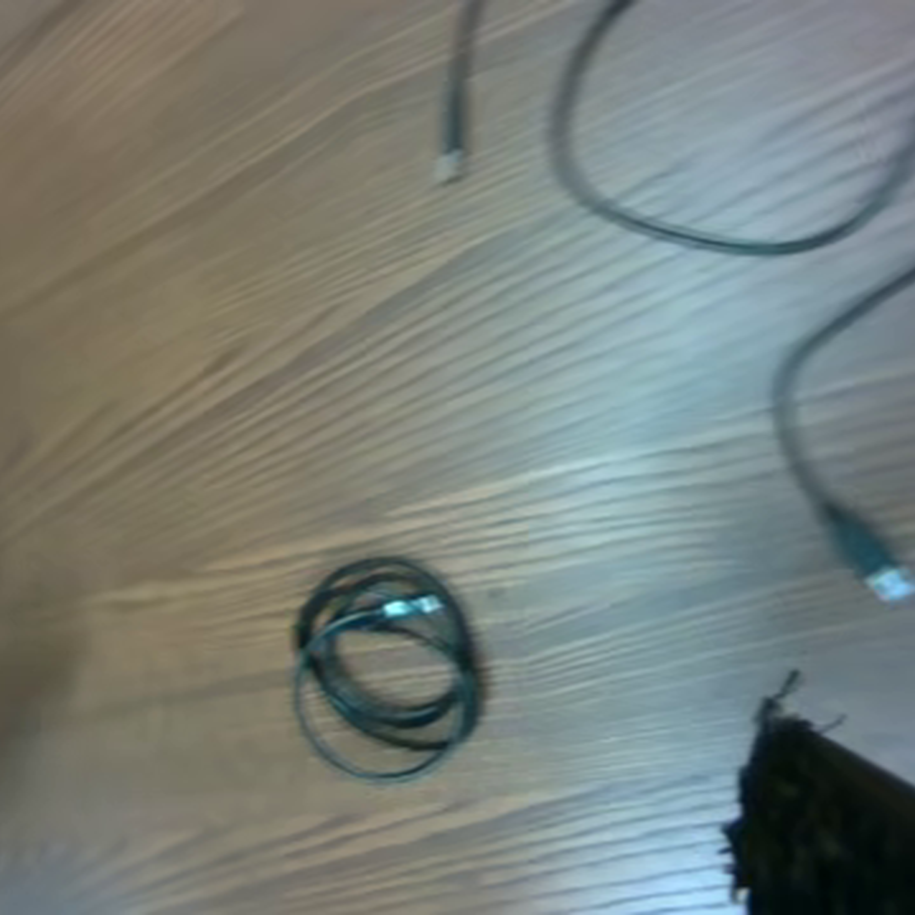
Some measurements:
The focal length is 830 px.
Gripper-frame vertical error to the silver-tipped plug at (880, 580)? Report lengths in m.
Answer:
0.126m down
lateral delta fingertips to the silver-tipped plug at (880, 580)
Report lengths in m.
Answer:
0.223m to the right
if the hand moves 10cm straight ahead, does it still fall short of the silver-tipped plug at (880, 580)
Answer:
yes
